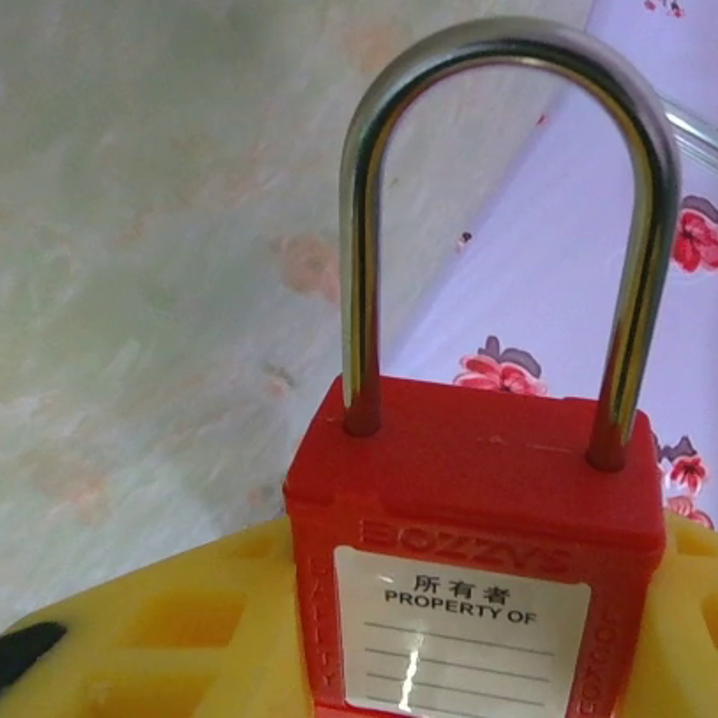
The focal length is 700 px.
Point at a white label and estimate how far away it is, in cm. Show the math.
Pixel: (443, 639)
Endpoints: (343, 626), (575, 662)
Span in pixels = √((575 − 343)² + (662 − 626)²) = 235 px
True span ≈ 2.7 cm
Distance from the camera = focal length × true span ÷ span in pixels = 700 × 2.7 ÷ 235 = 8.0 cm
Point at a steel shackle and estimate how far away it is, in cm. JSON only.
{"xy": [533, 43], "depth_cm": 6.2}
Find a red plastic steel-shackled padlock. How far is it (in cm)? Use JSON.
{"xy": [478, 558], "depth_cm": 7.3}
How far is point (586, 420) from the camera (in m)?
0.08
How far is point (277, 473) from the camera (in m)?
0.58
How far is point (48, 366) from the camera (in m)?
0.18
